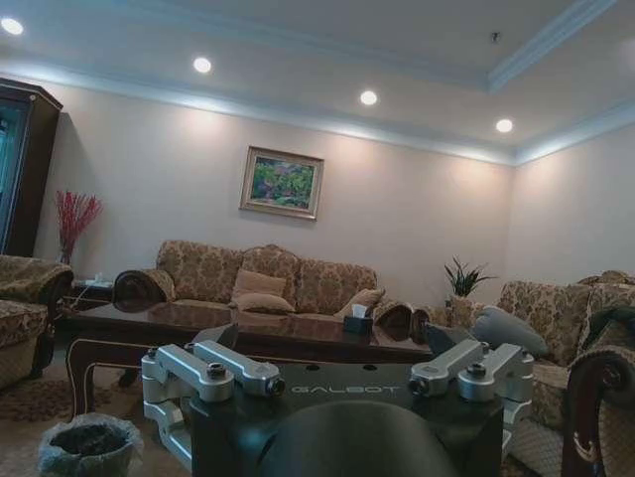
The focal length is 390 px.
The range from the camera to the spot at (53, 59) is 148.0 in.
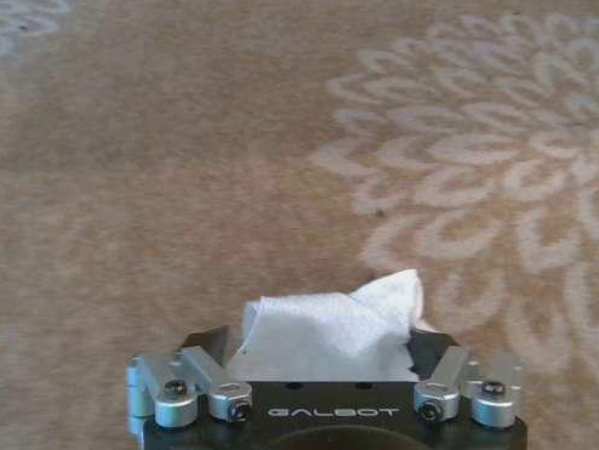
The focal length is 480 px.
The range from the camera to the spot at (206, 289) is 11.0 in.
